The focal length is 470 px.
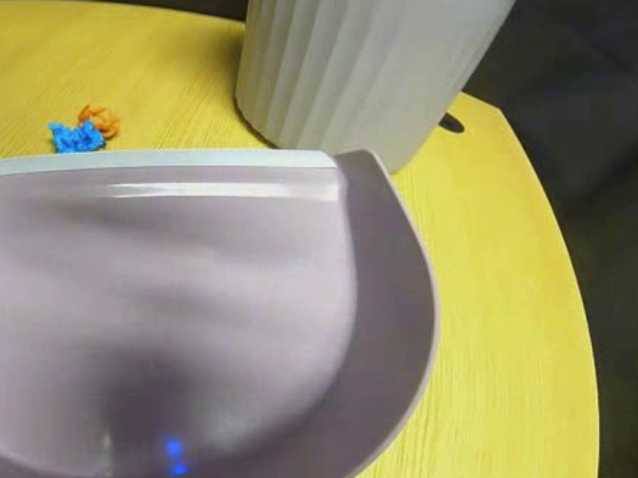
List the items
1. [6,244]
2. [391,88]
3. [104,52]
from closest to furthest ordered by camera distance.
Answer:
[6,244], [391,88], [104,52]

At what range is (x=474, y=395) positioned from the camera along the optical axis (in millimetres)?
300

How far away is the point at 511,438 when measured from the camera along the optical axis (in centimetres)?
28.8

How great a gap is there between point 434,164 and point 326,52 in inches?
7.93

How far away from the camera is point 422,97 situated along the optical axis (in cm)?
32.5

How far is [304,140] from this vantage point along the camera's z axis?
377mm

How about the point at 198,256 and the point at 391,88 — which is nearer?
the point at 198,256

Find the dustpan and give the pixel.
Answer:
(130, 321)

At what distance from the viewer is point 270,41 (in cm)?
32.2

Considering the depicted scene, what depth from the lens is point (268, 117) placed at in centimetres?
38.1

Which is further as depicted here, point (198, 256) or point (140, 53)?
point (140, 53)

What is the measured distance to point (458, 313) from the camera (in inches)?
13.50

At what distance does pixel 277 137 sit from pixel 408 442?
284 mm

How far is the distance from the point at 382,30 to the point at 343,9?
2.8cm

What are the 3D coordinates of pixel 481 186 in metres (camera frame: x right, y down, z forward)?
(0.178, -0.066, 0.472)

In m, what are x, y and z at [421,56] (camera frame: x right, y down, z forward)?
(0.080, -0.137, 0.288)

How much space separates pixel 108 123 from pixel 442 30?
10.63 inches

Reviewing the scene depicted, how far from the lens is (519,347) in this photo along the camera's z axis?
0.346 m
